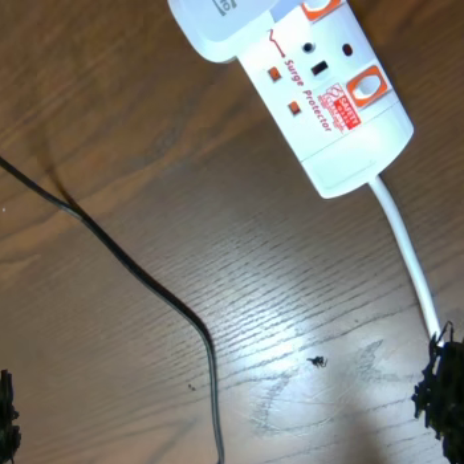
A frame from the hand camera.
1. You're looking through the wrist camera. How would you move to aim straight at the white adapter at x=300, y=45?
right 0.053 m, then up 0.069 m
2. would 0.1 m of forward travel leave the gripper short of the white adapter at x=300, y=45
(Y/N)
Y
